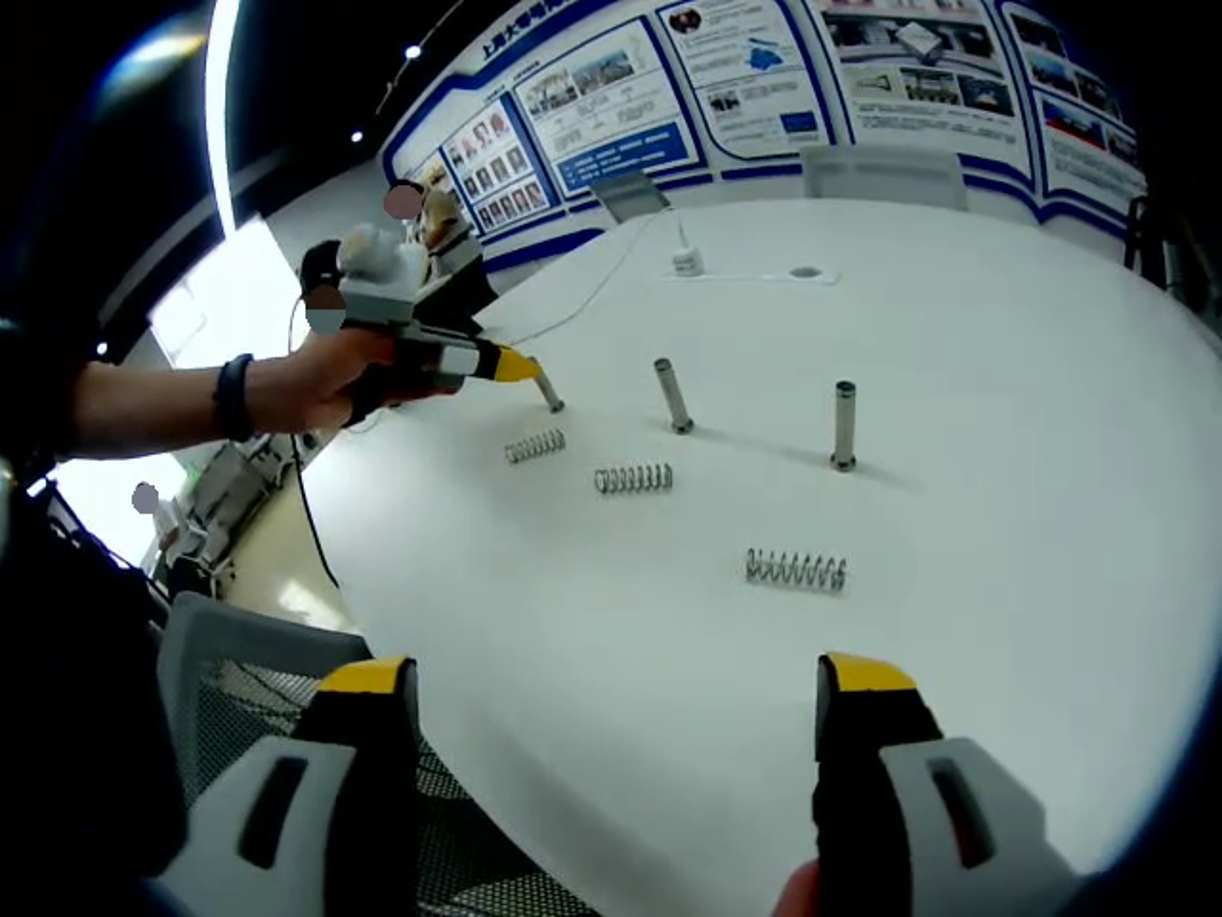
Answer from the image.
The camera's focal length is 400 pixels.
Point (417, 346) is 13 centimetres above the table.
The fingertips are 6 centimetres off the table.
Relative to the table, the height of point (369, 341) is 16 centimetres.
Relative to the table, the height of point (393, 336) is 15 centimetres.
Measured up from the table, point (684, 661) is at 0 centimetres.
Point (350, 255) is 22 centimetres above the table.
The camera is 19 centimetres above the table.
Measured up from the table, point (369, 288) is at 19 centimetres.
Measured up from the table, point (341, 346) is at 17 centimetres.
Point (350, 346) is 16 centimetres above the table.
